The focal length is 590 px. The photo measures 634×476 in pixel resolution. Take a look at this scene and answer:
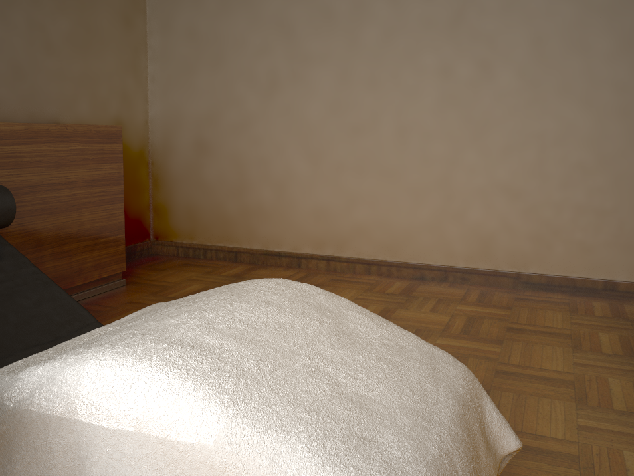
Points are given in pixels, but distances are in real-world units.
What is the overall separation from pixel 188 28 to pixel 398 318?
2412mm

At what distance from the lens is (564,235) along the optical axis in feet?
10.4

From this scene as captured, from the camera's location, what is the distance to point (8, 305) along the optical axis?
1.53 m

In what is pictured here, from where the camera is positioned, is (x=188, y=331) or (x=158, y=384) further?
(x=188, y=331)

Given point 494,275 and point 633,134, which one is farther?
point 494,275

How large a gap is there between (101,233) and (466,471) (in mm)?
2574

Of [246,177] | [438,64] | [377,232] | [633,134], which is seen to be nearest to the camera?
[633,134]

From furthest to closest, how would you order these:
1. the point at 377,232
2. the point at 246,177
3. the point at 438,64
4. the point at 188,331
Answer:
the point at 246,177
the point at 377,232
the point at 438,64
the point at 188,331

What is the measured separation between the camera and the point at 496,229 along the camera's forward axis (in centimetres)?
330

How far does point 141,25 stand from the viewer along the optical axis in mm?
3904

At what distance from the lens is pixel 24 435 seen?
98 cm

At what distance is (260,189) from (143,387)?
118 inches

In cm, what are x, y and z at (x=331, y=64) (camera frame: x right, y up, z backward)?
(9, 106, -351)

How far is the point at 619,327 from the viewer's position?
266cm

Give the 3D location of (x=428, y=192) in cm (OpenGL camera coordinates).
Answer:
(65, 27, -341)

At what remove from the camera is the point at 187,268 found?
3763mm

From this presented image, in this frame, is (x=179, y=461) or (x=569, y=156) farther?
(x=569, y=156)

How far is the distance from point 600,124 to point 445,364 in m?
2.31

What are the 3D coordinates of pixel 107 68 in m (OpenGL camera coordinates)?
(-1.33, 1.07, -3.66)

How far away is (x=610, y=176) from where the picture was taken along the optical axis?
3038mm

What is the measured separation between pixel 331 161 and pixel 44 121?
1.66m

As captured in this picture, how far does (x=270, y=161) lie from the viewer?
3.77 m

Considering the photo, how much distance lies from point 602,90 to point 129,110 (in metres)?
2.88
